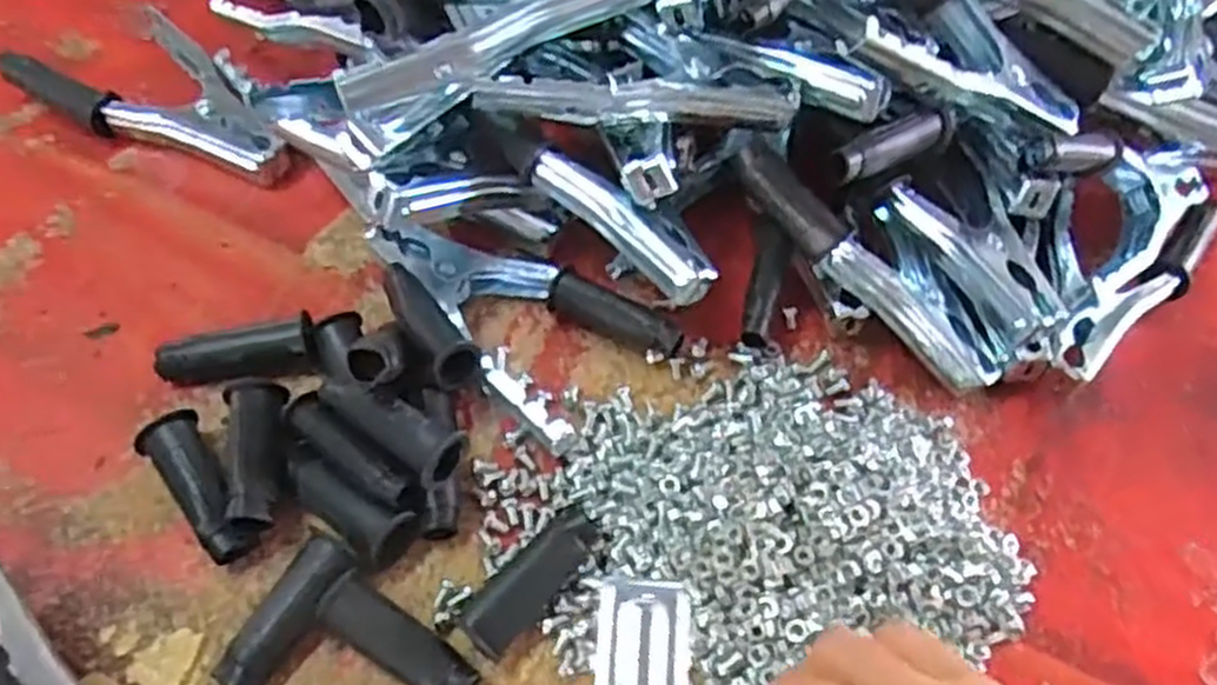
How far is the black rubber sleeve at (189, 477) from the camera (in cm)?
36.1
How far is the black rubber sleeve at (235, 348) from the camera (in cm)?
39.5
